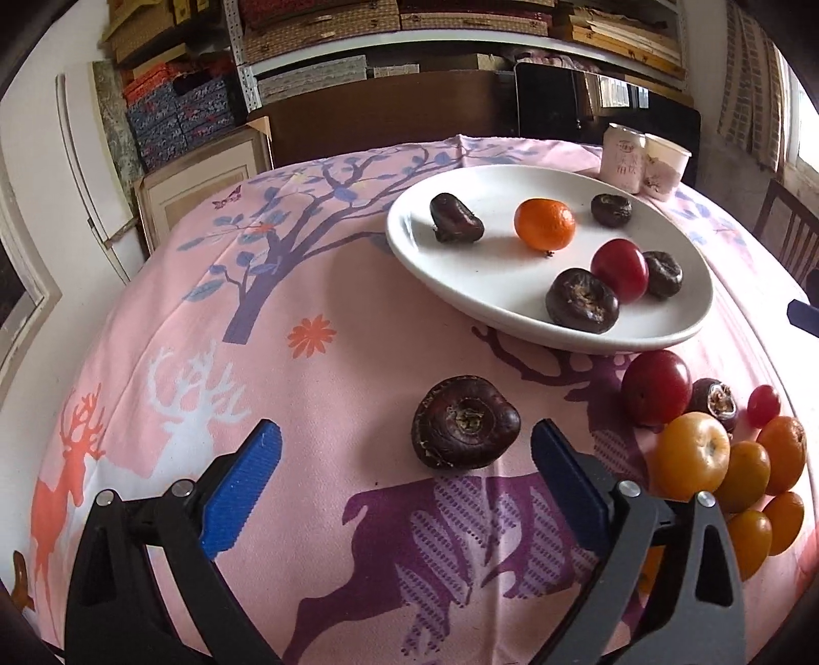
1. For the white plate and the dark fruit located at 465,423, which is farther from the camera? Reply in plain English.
Probably the white plate.
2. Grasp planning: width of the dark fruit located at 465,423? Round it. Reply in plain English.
Around 4 cm, I'd say.
